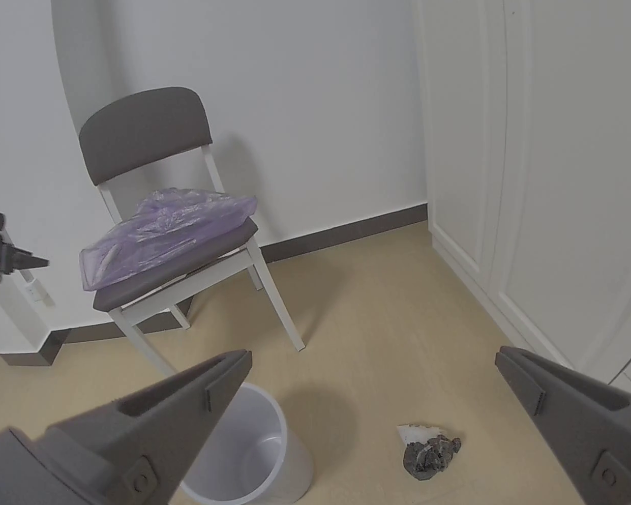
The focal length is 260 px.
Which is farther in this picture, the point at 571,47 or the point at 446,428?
the point at 446,428

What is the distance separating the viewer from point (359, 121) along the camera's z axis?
917 mm

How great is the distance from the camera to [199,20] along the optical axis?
68.1 cm

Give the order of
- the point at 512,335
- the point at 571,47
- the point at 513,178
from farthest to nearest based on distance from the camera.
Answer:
the point at 512,335, the point at 513,178, the point at 571,47

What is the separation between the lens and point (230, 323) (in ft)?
3.185

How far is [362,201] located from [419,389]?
77.0cm

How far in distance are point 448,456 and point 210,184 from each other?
110.5 centimetres

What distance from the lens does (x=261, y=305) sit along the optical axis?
1.011 m

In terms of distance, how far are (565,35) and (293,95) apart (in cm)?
83.7

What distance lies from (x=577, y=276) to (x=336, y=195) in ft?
2.949

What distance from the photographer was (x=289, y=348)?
32.34 inches

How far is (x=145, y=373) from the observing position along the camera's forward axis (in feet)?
2.818

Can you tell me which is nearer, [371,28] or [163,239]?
[163,239]

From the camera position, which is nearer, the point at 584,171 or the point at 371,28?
the point at 584,171

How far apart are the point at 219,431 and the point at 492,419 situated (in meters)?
0.607

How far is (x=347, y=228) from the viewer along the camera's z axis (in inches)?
45.91

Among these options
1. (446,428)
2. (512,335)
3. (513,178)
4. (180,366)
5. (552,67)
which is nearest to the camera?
(552,67)

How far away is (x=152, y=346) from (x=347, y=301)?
0.601 m

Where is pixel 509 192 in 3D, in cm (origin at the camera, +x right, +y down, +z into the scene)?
(39.2, -11.8, 43.4)

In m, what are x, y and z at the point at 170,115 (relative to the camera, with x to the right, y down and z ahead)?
(-0.445, -0.383, 0.685)

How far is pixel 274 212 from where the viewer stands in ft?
3.613

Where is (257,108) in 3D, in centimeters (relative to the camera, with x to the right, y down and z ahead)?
(-22.7, -50.7, 86.9)

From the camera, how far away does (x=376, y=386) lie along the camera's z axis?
2.098 feet
